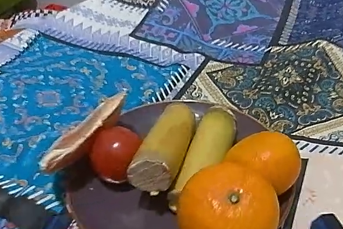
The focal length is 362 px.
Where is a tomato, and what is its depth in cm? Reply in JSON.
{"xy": [116, 152], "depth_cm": 29.2}
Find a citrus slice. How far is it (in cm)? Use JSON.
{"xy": [83, 131], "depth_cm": 30.1}
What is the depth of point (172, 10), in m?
0.55
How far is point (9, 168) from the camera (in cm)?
33.3
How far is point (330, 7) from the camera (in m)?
0.54
